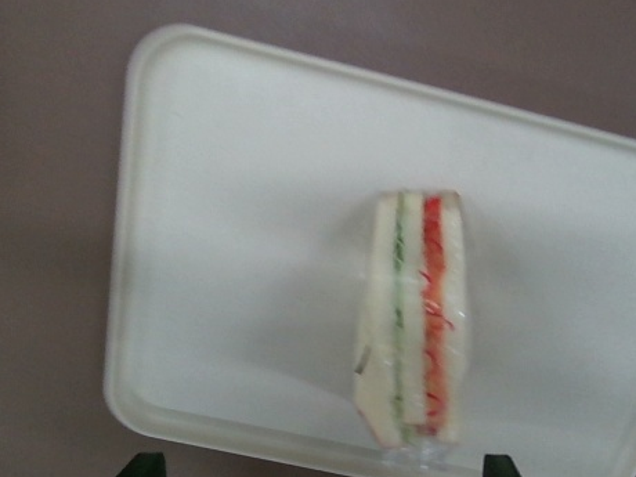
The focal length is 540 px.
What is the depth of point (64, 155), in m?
0.318
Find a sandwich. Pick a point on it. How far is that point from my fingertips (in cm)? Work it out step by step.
Where the fingertips would meet: pixel (329, 461), depth ≈ 16.3 cm
Sandwich: pixel (414, 320), depth ≈ 28.0 cm
Ahead = object depth - fingertip depth = 28.0 - 16.3 = 11.7 cm
Right of the fingertips ≈ 3.6 cm
Down from the fingertips ≈ -3.6 cm
Distance = sqrt(ahead^2 + right^2 + down^2) = sqrt(11.7^2 + 3.6^2 + (-3.6)^2) = 12.8 cm
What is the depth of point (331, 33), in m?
0.294
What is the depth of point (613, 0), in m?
0.287
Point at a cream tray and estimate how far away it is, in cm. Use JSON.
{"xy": [241, 226], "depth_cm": 33.2}
